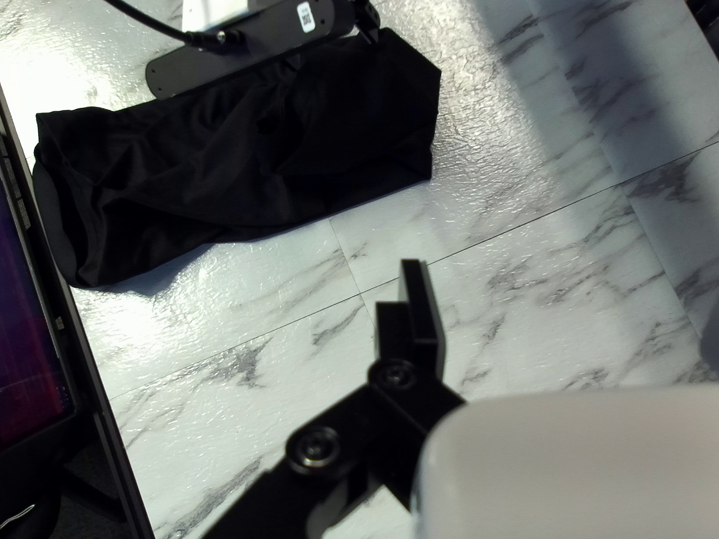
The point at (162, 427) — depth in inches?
22.6 inches
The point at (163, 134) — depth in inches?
23.2 inches
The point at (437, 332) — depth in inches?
4.5 inches
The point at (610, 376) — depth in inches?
21.7 inches
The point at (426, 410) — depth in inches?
3.8 inches
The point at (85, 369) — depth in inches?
23.3 inches
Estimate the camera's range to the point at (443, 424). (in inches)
3.1 inches
